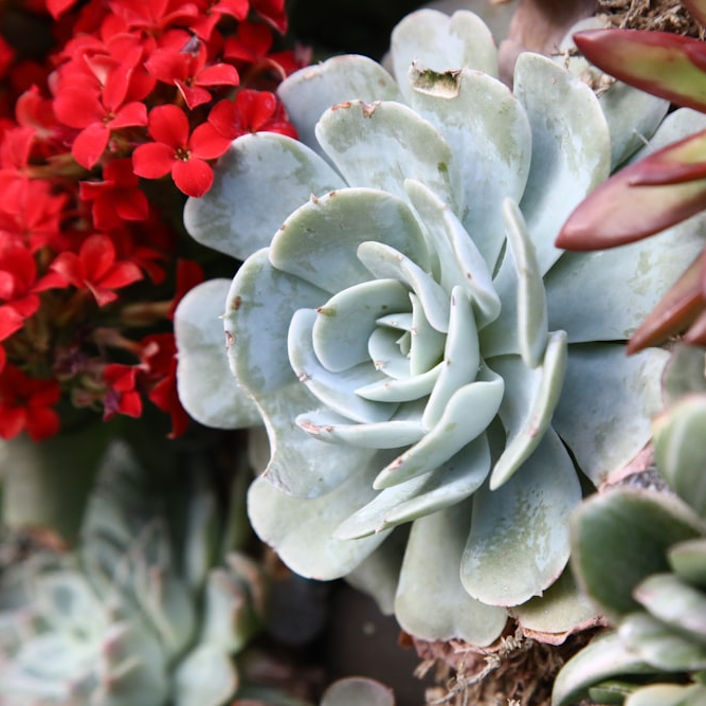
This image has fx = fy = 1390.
Prompt: how wide would u say the succulent rosette @ [430, 324] is
Response: around 155 mm

Prompt: please estimate depth for the pointed leaf @ [673, 68]
Response: around 307 mm

